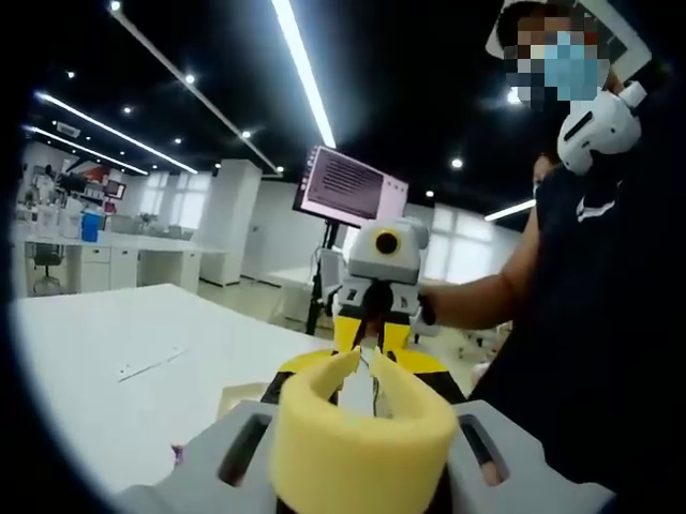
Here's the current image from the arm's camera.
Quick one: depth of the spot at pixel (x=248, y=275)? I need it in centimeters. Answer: Somewhere near 486.2 centimeters.
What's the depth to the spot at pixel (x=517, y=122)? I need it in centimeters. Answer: Approximately 192.0 centimeters.
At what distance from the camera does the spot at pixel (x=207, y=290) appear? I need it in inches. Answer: It's 129.4 inches away.
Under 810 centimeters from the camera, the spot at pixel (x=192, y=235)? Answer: Yes
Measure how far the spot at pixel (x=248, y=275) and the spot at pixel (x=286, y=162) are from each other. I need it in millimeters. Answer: Approximately 2730 millimeters.
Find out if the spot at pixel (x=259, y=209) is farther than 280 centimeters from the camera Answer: Yes
